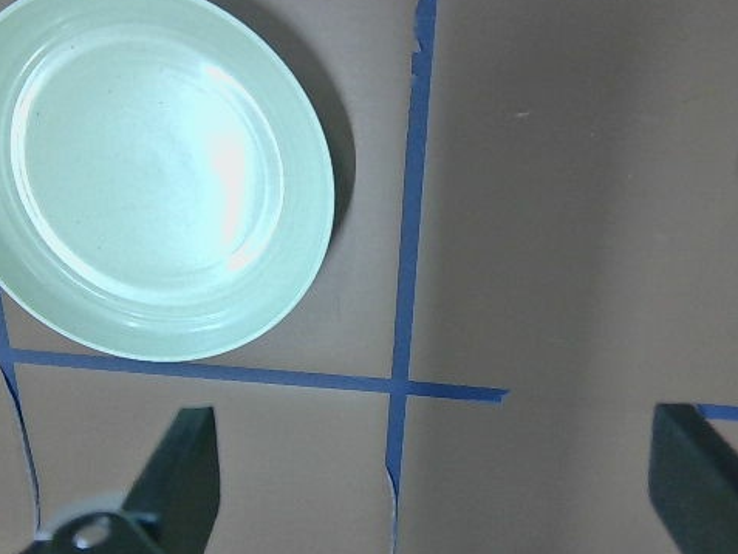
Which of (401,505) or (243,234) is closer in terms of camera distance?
(243,234)

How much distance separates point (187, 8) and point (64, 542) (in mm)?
279

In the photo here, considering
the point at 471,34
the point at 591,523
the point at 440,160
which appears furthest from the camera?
the point at 591,523

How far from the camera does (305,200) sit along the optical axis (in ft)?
1.191

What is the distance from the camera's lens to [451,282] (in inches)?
15.46

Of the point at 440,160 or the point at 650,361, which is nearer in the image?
the point at 440,160

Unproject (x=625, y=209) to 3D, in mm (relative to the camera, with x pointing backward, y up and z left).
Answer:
(-366, 34, -131)

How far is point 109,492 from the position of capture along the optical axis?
1.578 feet

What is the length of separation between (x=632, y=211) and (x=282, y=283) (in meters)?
0.184

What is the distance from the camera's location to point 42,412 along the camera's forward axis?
458 mm

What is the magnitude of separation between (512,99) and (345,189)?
9.6 centimetres

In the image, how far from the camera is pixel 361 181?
1.223 feet

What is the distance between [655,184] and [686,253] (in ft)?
0.139

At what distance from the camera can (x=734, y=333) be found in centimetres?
39.0

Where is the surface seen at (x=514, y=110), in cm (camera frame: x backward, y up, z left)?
(-34.9, 8.1, -7.1)

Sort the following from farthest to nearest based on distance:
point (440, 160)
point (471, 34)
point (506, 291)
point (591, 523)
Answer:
point (591, 523), point (506, 291), point (440, 160), point (471, 34)

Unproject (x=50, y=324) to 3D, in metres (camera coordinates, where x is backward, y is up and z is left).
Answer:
(-0.397, -0.025, 0.173)

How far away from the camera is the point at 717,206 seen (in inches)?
14.19

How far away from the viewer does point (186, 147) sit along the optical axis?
0.369 meters

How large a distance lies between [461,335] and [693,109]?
0.546 feet

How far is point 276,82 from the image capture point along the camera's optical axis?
1.109 ft

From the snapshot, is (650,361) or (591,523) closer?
(650,361)

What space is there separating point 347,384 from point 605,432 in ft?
0.505
